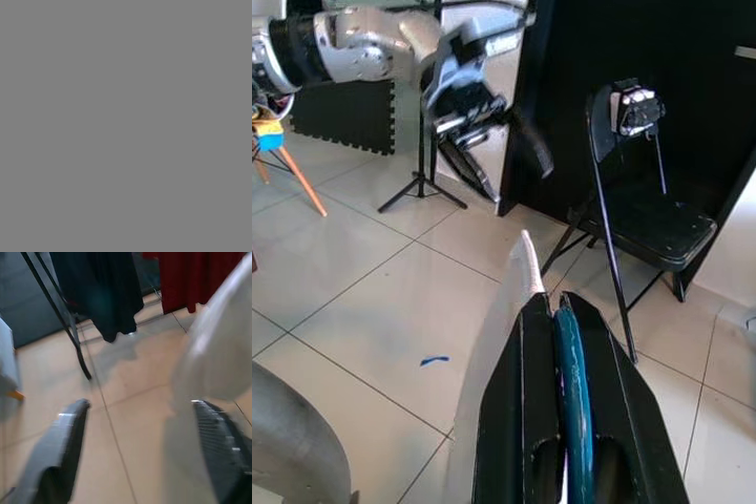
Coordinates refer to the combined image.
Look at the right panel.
If you measured straight from the blue hook located at (568,388) to the spot at (615,100) with a ruler, what would you get? Answer: 106.4 centimetres
Camera distance of the blue hook located at (568,388)? Answer: 7.0 centimetres
Which one is deeper in the image, the spot at (610,241) or the spot at (274,399)? Answer: The spot at (610,241)
Report the depth value at the spot at (535,301). Answer: 9.6 centimetres
Depth of the spot at (711,380) from the viewer? Answer: 116.9 centimetres
